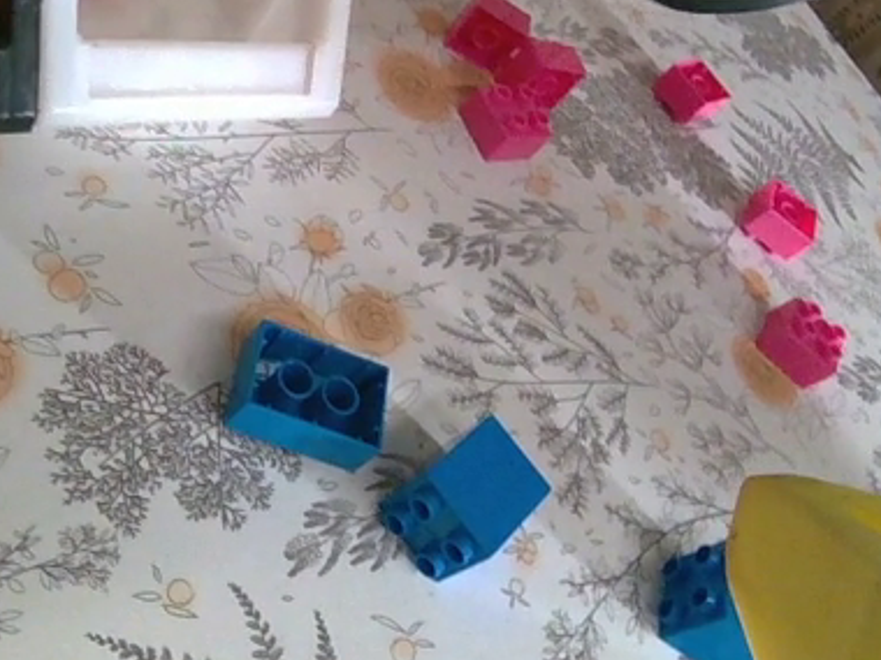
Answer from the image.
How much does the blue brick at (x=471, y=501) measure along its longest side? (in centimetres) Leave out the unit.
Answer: 4.8
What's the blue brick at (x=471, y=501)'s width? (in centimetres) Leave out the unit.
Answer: 3.2
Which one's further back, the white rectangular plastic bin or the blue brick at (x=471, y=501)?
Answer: white rectangular plastic bin
